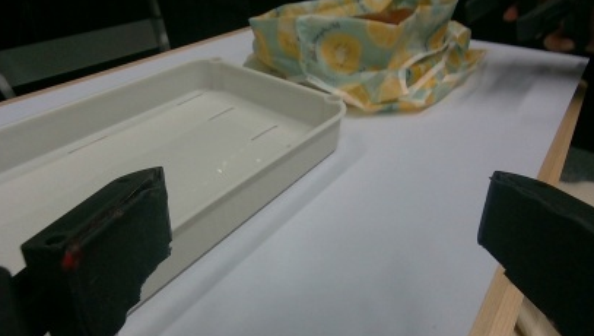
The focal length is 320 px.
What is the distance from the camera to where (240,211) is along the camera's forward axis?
0.686 feet

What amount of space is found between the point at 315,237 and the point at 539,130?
0.258 m

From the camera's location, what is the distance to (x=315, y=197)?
238 mm

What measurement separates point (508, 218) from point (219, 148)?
0.800 feet

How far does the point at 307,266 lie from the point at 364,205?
0.067 metres

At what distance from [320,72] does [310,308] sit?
0.234 meters

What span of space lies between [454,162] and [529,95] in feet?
0.612

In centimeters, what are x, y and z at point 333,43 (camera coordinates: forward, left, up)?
(32.3, -3.7, 12.7)

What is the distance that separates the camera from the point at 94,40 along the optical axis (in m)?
1.606

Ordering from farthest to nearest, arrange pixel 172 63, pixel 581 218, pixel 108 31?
pixel 108 31
pixel 172 63
pixel 581 218

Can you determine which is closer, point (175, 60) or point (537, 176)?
point (537, 176)

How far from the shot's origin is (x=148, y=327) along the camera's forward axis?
16.2cm

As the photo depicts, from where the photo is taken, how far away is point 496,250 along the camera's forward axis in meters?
0.084

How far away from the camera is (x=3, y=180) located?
254mm

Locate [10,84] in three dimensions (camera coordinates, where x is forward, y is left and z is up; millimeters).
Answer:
(1399, 1278, 375)

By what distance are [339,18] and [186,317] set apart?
0.290 meters

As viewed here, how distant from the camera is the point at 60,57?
5.008 feet

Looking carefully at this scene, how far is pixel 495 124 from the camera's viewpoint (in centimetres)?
31.7

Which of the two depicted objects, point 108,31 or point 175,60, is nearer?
point 175,60

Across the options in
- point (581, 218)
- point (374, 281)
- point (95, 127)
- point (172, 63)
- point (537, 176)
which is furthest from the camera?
point (172, 63)

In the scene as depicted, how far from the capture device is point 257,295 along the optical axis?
17.6 cm

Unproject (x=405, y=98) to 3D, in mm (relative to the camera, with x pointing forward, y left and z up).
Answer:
(333, -113, 73)
